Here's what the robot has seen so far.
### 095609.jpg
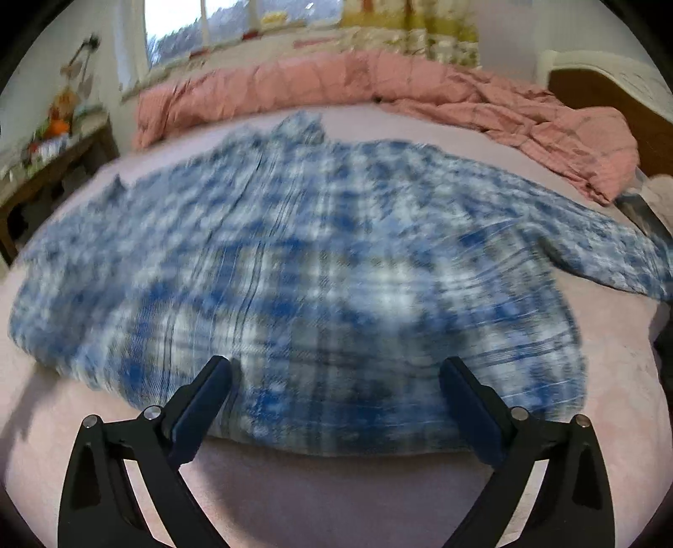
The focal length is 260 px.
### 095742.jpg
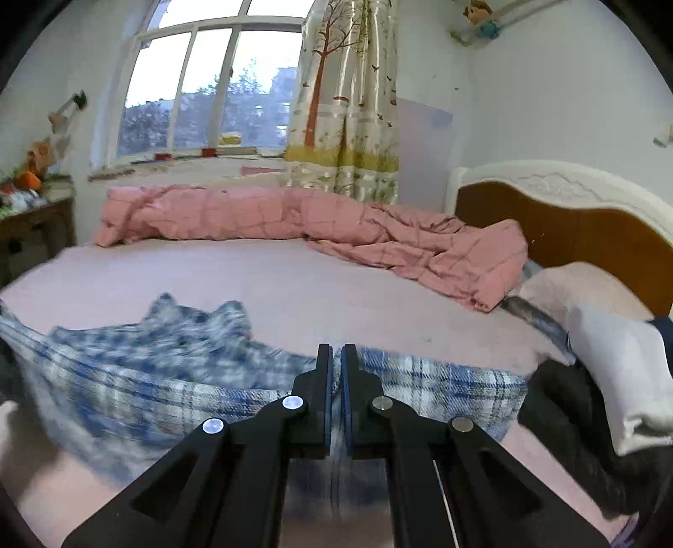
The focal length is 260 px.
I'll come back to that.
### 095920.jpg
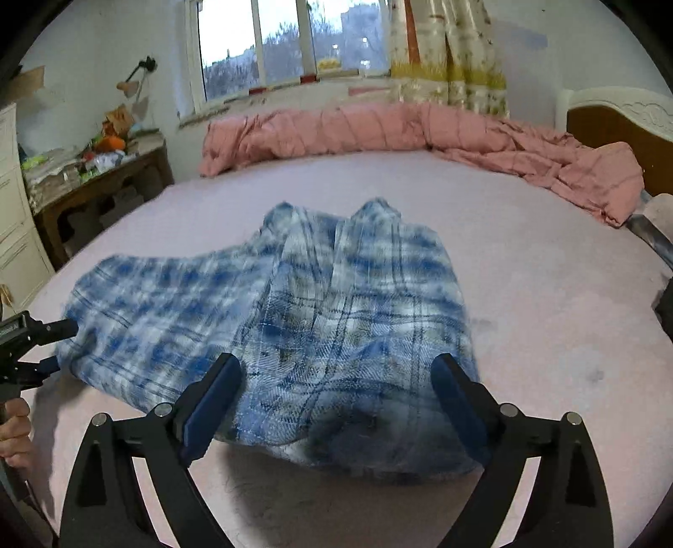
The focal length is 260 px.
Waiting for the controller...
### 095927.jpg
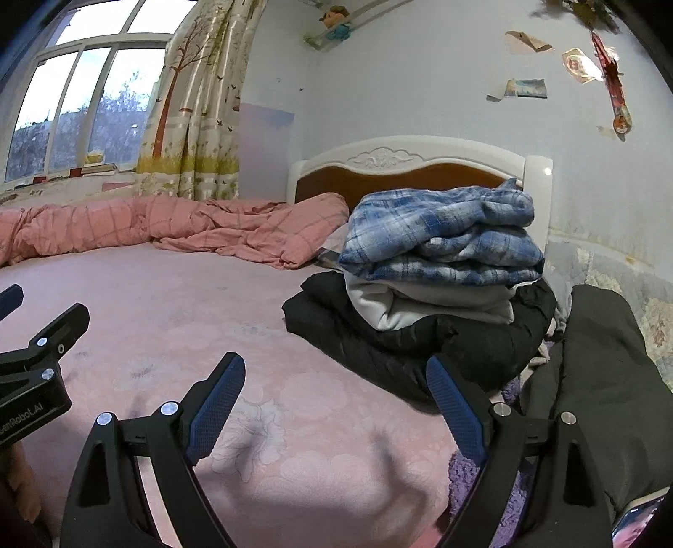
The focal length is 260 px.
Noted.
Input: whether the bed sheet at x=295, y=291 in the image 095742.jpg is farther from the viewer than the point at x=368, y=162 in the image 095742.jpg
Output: No
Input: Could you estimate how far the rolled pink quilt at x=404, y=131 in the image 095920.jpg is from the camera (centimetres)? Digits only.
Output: 81.8
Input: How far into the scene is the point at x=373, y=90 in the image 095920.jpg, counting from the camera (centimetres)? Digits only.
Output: 95.6
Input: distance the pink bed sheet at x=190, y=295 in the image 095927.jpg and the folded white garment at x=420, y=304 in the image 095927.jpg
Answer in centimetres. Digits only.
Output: 41.0
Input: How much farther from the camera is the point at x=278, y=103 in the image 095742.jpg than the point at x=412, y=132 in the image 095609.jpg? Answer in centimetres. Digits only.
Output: 73.0
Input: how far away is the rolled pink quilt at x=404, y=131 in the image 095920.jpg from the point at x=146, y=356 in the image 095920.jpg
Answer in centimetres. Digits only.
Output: 99.5
